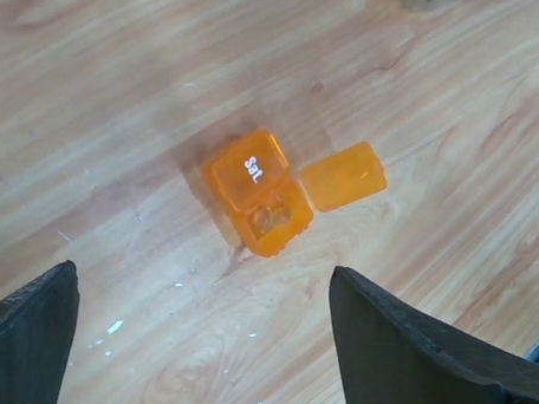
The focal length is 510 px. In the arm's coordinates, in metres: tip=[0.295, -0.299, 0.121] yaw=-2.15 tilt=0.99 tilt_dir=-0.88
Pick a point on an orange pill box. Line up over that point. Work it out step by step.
Orange pill box: pixel (249, 180)
Spot straight below the gripper: (111, 258)
Gap right in the picture ~ 0.064 m
Gap up in the picture ~ 0.039 m
Picture right, in the arm's axes = (cos(yaw), sin(yaw)) = (cos(-2.15), sin(-2.15)) = (-0.547, -0.837)
Picture up, in the arm's axes = (-sin(yaw), cos(yaw)) = (0.837, -0.547)
Move = gap right * picture right + gap up * picture up = 0.064 * (-0.547, -0.837) + 0.039 * (0.837, -0.547) = (-0.002, -0.075) m
Target = tip + move = (0.295, -0.299) + (-0.002, -0.075) = (0.293, -0.374) m
Length of the move = sqrt((-0.002)**2 + (-0.075)**2) = 0.075 m
Lined up already (within 0.02 m)? 0.075 >= 0.02, so no
